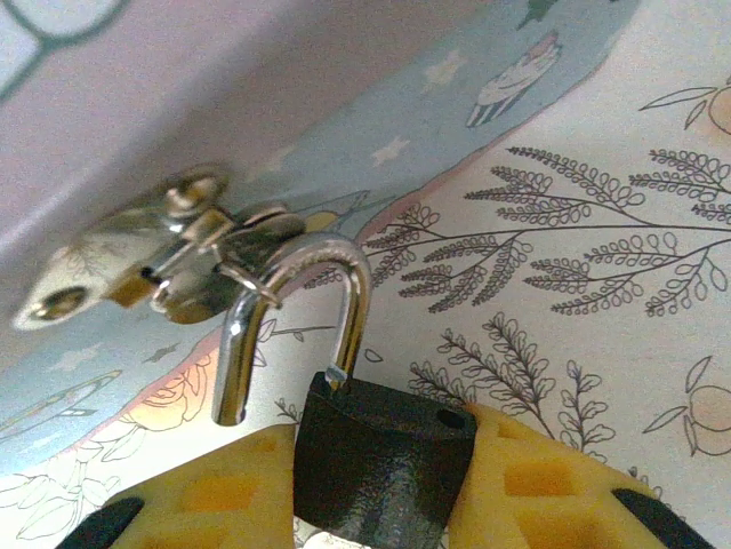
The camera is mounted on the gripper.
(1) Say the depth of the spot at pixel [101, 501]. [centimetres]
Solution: ~10.8 centimetres
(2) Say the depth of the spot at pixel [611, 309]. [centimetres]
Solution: ~9.2 centimetres
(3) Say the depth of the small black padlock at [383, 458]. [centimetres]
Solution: ~7.8 centimetres
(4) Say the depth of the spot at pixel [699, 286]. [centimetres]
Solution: ~8.9 centimetres
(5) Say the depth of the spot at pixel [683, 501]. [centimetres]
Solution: ~8.7 centimetres
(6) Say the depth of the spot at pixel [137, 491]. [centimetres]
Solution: ~6.6 centimetres
